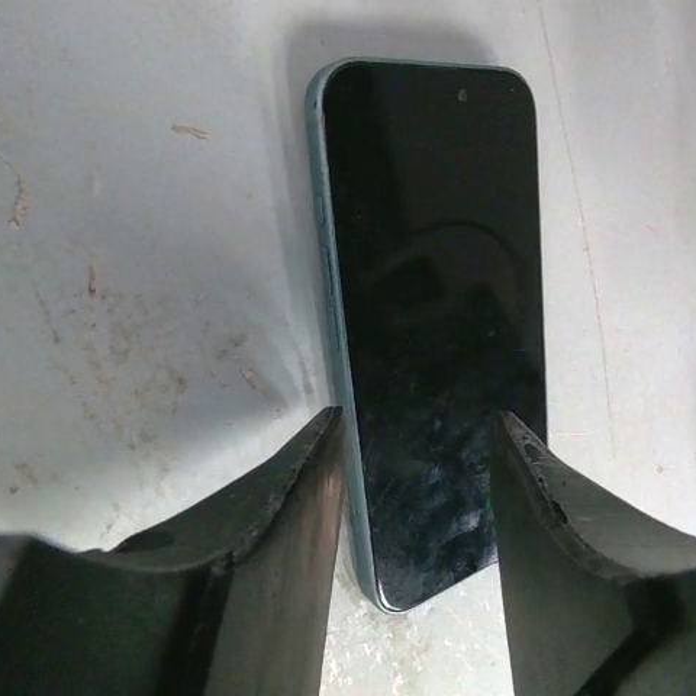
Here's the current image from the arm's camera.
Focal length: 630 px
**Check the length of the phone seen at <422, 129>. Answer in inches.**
5.7

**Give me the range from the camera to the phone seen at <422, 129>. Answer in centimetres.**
16.0

